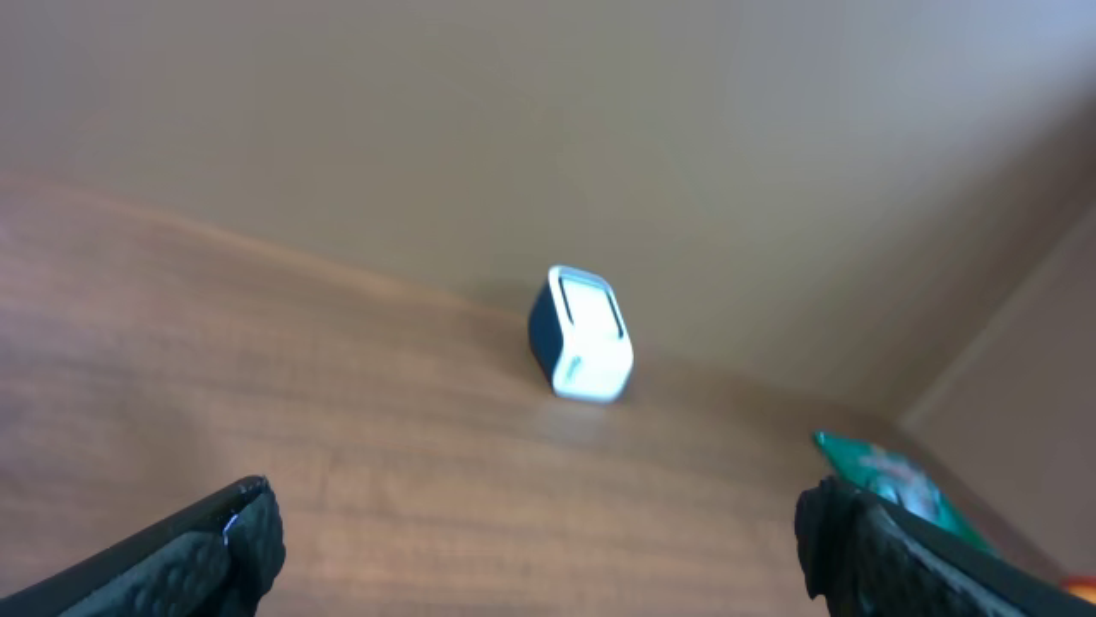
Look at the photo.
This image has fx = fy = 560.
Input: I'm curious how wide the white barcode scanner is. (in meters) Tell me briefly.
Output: My estimate is 0.105 meters.
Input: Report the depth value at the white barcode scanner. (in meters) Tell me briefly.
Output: 0.551 meters or so.
